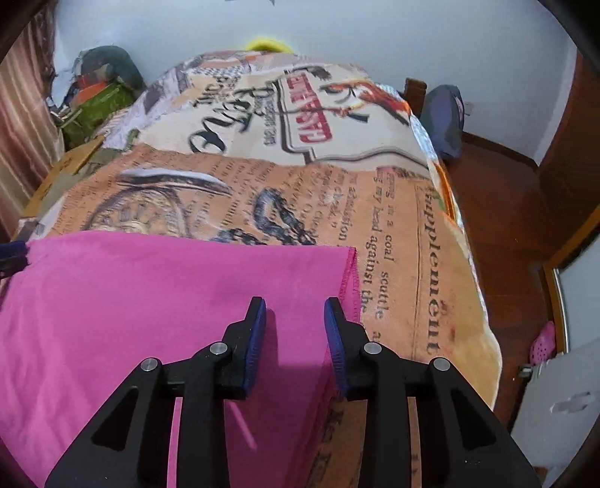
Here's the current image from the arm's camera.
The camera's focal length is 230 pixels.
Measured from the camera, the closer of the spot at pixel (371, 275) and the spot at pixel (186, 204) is the spot at pixel (371, 275).
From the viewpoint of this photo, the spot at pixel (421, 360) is 11.6 centimetres away.
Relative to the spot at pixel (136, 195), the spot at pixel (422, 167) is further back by 4.3 centimetres.
